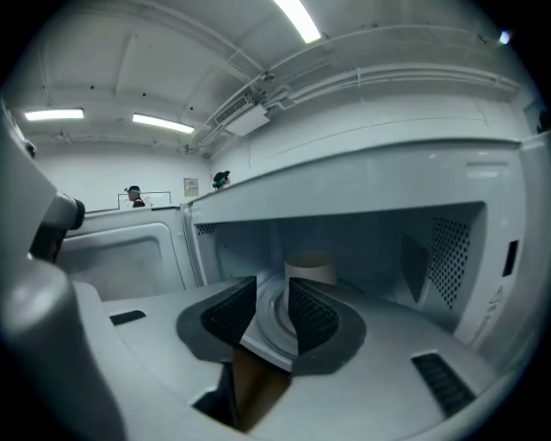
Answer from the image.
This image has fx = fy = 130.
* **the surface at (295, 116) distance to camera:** 220.2 centimetres.
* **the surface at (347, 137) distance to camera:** 175.2 centimetres.
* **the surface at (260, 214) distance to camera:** 10.0 centimetres.
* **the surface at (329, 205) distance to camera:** 7.3 centimetres.
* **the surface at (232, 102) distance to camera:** 191.5 centimetres.
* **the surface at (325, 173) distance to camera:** 7.0 centimetres.
